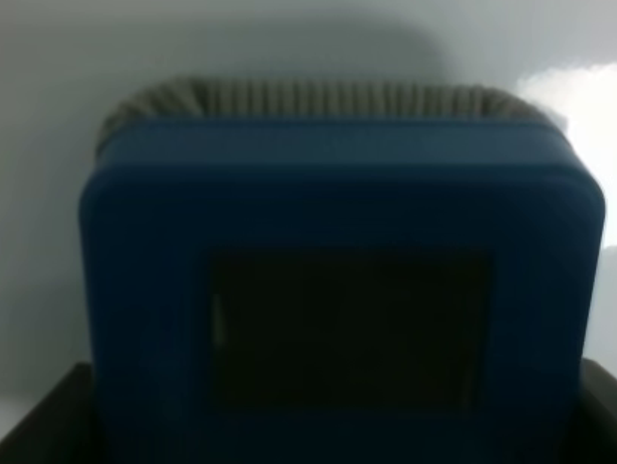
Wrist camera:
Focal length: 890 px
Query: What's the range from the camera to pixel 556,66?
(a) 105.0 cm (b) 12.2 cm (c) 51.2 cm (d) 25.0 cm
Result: b
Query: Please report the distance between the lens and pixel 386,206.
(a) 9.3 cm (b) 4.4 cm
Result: a
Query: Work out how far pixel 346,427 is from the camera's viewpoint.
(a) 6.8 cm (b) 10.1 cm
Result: b
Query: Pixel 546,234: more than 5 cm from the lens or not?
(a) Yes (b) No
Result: a
